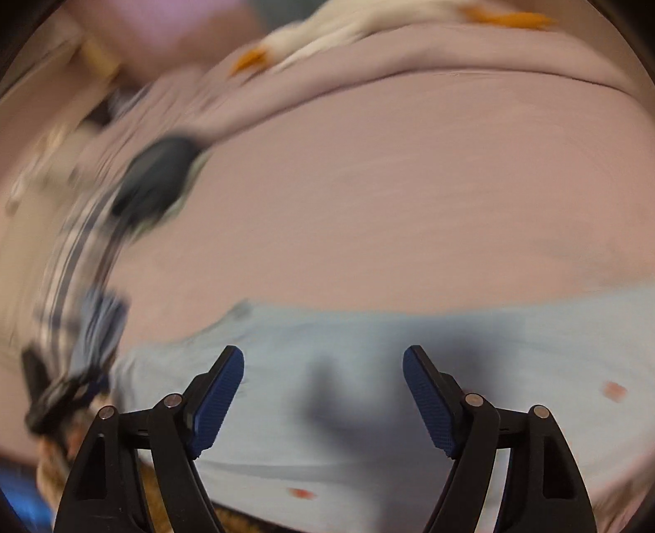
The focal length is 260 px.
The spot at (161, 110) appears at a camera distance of 693 mm.
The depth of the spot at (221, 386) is 84 mm.
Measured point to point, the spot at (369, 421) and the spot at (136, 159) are 655 mm apart.
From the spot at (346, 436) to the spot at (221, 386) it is 119 mm.
